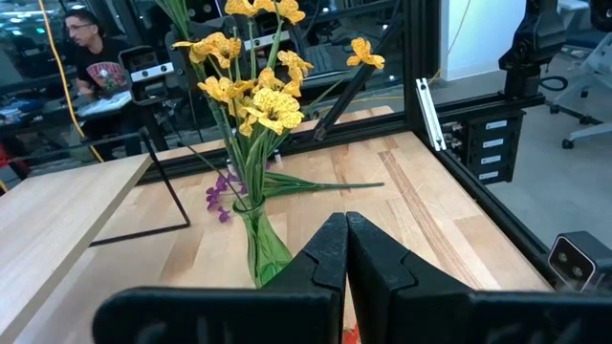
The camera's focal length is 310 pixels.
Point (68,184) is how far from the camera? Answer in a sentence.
Point (68,184) has a depth from the camera of 42.1 centimeters.
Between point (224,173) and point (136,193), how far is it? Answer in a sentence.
Measured in 3D, the distance from point (136,193) to point (224,173) is 20.2 centimeters.
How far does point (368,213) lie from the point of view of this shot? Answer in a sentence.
Seen from the camera, point (368,213) lies at a depth of 48.8 centimeters.
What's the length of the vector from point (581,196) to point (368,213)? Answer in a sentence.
Between point (581,196) and point (368,213), the distance is 192.8 centimeters.
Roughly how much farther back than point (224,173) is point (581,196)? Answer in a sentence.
From the viewpoint, point (581,196) is farther than point (224,173) by approximately 105.1 centimeters.
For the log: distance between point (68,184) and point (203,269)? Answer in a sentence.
The direct distance between point (68,184) and point (203,269) works out to 21.8 centimeters.
